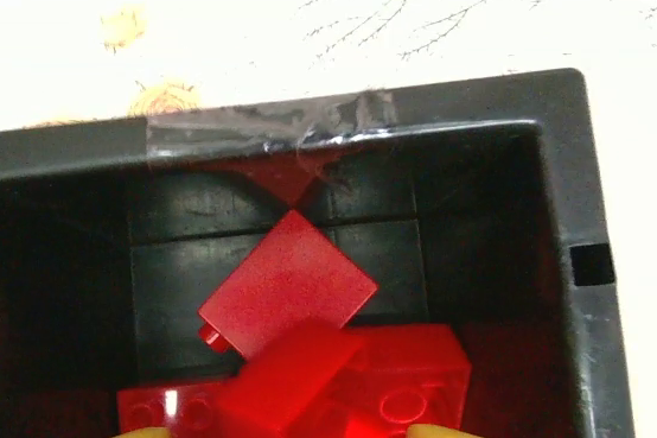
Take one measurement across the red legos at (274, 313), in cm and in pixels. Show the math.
Physical span ≈ 3.7 cm
Edge pixels: (239, 352), (336, 247)
Span in the image = √((336 - 239)² + (352 - 247)²) = 143 px
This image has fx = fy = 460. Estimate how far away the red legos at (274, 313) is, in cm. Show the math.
Distance = focal length × physical span / span in the image = 460 × 3.7 / 143 = 11.9 cm
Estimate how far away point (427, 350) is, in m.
0.119
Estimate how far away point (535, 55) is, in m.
0.158
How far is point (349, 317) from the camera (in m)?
0.120
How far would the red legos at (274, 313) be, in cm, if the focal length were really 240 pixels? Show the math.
Distance = focal length × physical span / span in the image = 240 × 3.7 / 143 = 6.2 cm
